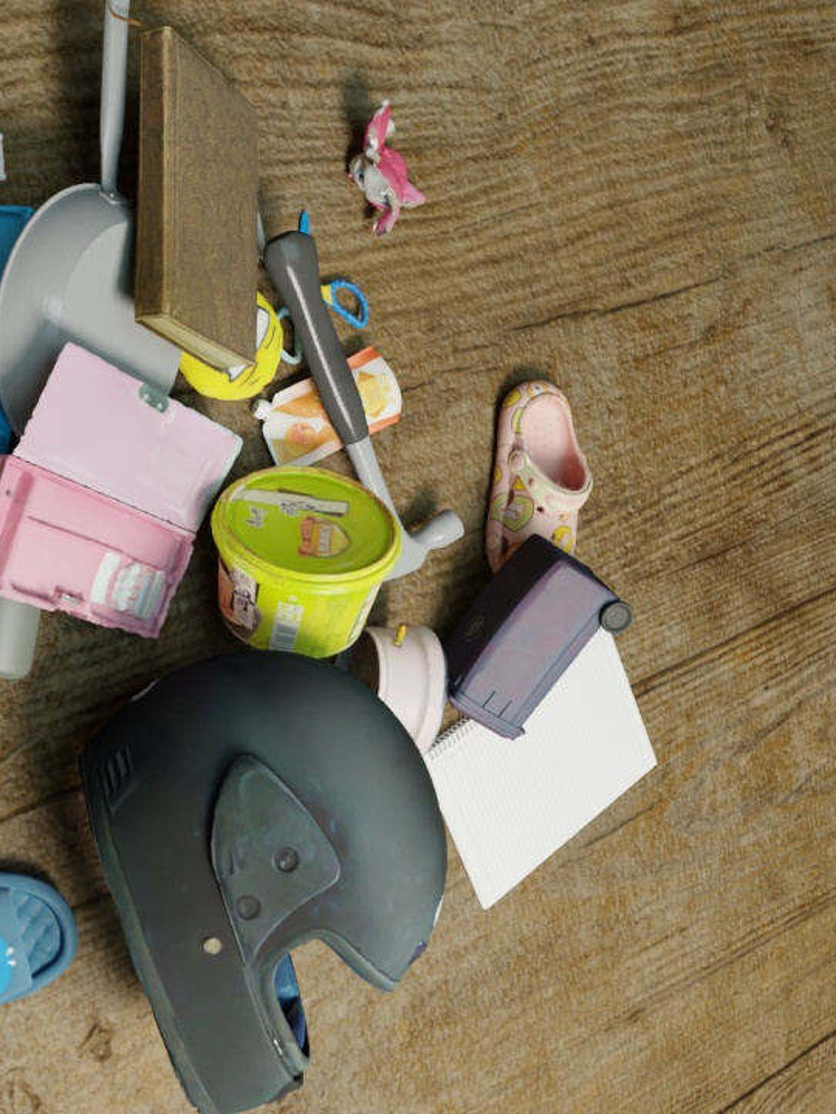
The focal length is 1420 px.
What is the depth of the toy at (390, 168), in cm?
117.6
